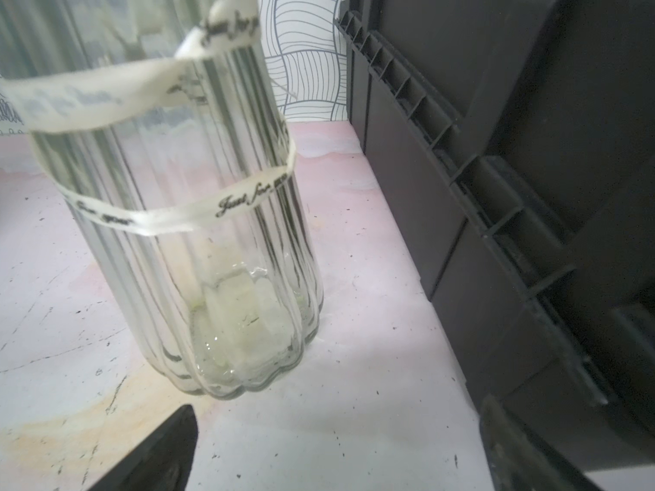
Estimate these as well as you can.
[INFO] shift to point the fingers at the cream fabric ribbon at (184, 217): Left: 1.7 inches; up: 2.3 inches.
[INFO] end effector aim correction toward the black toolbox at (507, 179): Right: 2.5 inches; up: 2.5 inches.
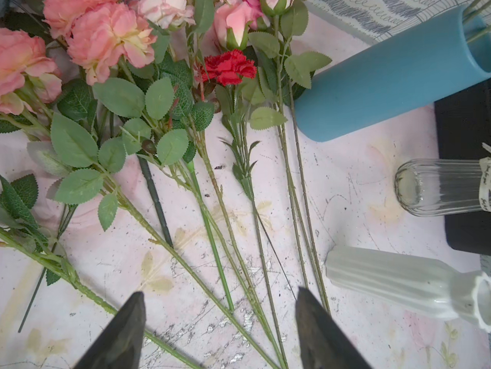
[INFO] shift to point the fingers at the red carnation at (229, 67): Right: 0.4 inches; up: 1.5 inches.
